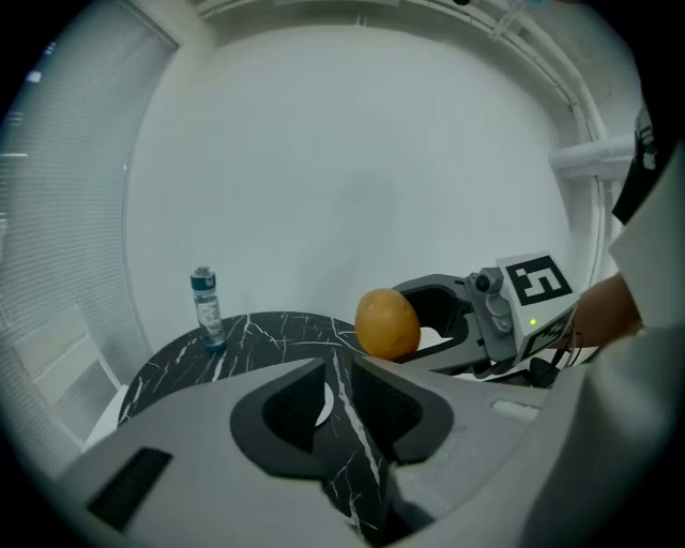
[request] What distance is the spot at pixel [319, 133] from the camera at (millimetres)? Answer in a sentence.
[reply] From the viewpoint of this photo, the spot at pixel [319, 133] is 610 mm away.
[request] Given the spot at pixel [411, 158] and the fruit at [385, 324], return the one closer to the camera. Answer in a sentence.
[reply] The spot at pixel [411, 158] and the fruit at [385, 324] differ in depth, and the closer of them is the fruit at [385, 324].
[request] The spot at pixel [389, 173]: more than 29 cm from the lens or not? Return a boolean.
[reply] True
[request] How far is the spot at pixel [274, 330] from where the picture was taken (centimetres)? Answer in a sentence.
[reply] The z-distance from the camera to the spot at pixel [274, 330] is 56.7 cm.
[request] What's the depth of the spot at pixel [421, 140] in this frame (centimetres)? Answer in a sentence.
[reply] The spot at pixel [421, 140] lies at roughly 60.0 cm from the camera.
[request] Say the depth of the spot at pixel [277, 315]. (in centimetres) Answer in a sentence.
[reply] From the lens, the spot at pixel [277, 315] is about 67.7 cm away.
